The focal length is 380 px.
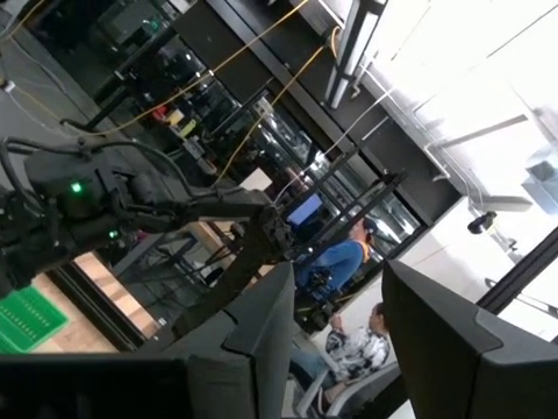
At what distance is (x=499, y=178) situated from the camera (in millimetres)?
3805

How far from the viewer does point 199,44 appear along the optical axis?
13.638 ft

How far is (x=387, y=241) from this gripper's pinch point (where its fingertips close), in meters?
4.391

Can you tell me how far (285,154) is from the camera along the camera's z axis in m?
4.108

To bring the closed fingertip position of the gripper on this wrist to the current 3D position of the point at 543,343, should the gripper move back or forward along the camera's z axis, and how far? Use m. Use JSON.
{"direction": "back", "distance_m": 0.051}

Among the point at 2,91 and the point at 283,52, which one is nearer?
the point at 2,91

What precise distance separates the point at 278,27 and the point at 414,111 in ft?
5.850

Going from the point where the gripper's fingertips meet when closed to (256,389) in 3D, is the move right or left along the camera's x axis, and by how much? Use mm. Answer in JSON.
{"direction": "left", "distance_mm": 21}

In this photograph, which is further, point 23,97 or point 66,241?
point 23,97

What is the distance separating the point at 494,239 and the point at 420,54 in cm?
224.9

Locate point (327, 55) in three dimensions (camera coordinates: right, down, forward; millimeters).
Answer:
(549, -1736, 4226)

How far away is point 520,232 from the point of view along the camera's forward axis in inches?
152.67

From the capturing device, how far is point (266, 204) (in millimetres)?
629

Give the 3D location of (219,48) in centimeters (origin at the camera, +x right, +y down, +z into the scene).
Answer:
(-64.6, -175.5, 415.9)

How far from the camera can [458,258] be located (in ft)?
13.718

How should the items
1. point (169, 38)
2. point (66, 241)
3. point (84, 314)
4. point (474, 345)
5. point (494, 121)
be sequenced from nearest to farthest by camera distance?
point (474, 345) < point (66, 241) < point (84, 314) < point (494, 121) < point (169, 38)

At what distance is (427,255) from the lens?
4.207 metres

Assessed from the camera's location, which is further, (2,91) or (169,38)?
(169,38)

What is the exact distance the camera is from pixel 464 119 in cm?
358.7

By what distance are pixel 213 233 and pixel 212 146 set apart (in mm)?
2236

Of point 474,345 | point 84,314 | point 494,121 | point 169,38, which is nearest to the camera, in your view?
point 474,345

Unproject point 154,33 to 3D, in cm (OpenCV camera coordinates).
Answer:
(-136.2, -193.0, 421.7)

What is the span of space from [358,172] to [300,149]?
2.363 feet

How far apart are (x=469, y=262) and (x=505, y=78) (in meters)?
2.200

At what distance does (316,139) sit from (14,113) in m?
2.773

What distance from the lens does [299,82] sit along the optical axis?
13.841 ft

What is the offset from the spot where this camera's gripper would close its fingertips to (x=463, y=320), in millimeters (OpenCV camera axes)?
(16, 0, -42)
